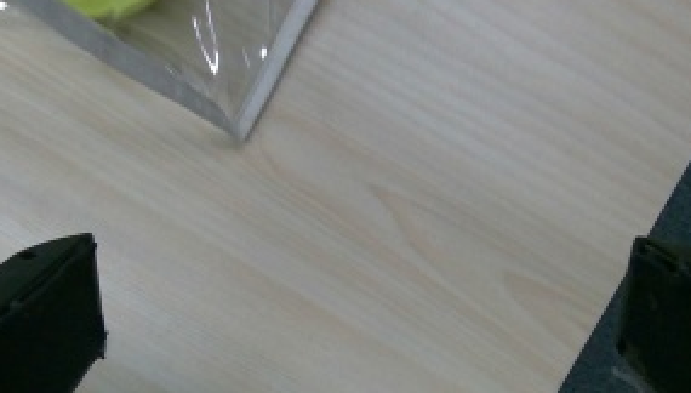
What is the distance between the camera and the pouch at (250, 73)? No need to be exact. Answer in a sentence. Answer "null" if you can't see it.
Answer: Measured from the camera, the pouch at (250, 73) is 28 cm away.
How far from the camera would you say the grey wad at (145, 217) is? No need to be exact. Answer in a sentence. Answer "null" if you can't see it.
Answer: null
